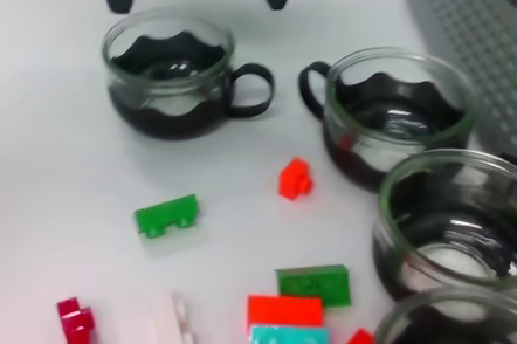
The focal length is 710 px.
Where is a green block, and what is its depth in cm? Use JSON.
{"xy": [326, 282], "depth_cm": 31.4}
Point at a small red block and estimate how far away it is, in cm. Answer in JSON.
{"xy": [295, 181], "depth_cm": 36.0}
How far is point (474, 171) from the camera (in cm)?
32.8
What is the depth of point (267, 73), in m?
0.412
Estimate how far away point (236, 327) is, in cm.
30.8
